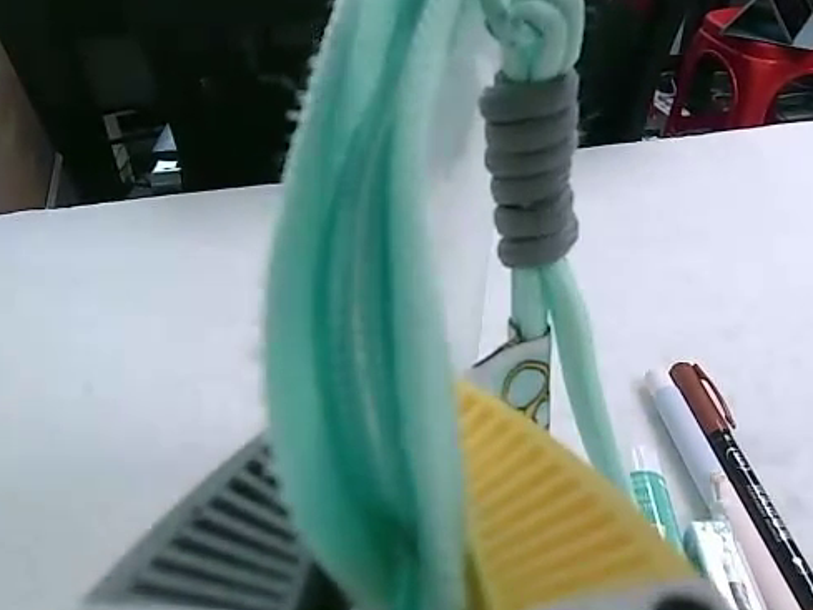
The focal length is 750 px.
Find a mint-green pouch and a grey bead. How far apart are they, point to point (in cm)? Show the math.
Mint-green pouch: at (363, 338), depth ≈ 9.3 cm
Grey bead: at (531, 170), depth ≈ 13.5 cm
Difference in the image plane ≈ 3.6 cm
Depth difference = 13.5 - 9.3 = 4.2 cm
Straight-line distance = √(difference in the image plane² + depth difference²) = √(3.6² + 4.2²) = 5.5 cm
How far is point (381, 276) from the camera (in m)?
0.094
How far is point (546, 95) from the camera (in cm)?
13.0
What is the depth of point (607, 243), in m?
0.427
